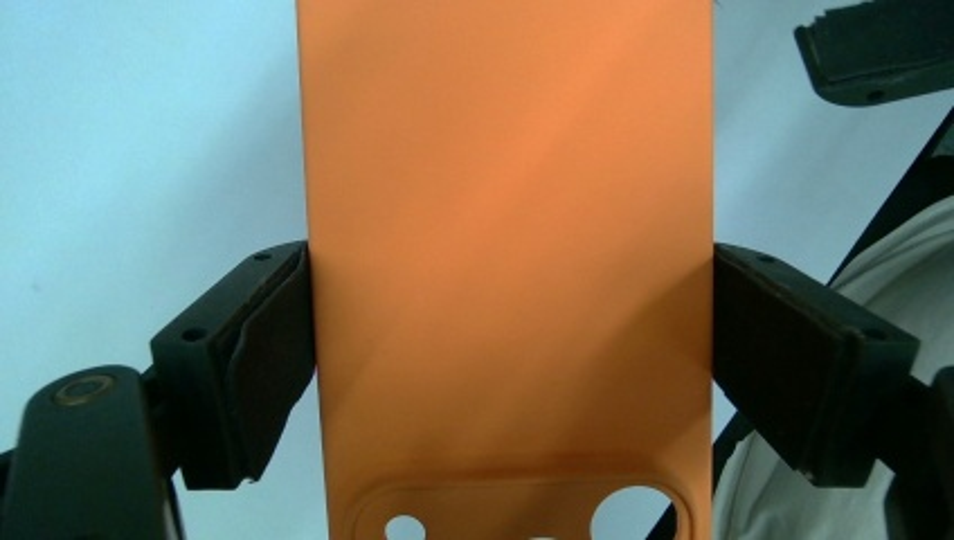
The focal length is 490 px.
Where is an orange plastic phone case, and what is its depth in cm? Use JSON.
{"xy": [507, 118], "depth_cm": 8.1}
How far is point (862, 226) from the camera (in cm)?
23.0
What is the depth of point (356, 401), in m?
0.085
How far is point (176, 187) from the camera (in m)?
0.197
